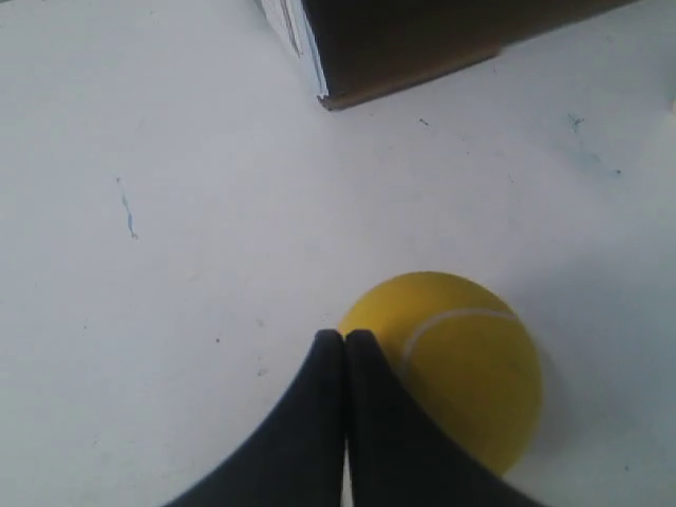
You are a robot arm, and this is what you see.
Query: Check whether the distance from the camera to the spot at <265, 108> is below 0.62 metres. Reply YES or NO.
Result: YES
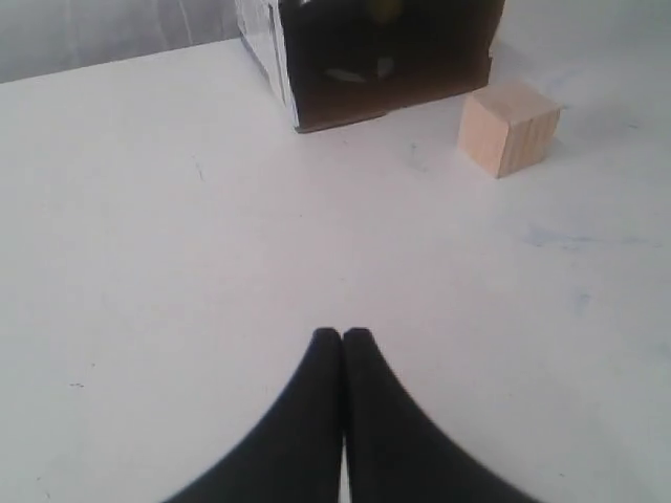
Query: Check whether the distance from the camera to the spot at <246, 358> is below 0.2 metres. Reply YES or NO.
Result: NO
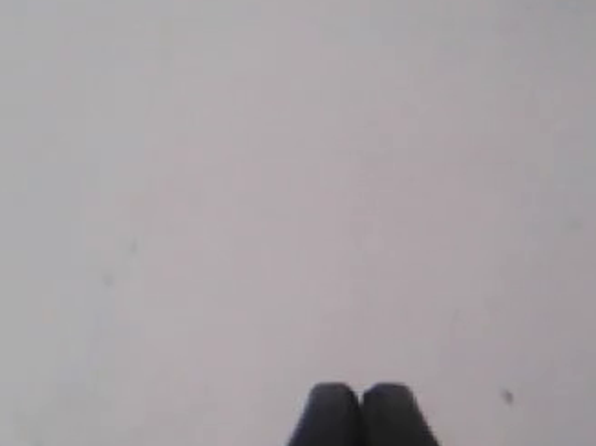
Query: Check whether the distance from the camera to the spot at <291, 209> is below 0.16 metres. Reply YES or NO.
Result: NO
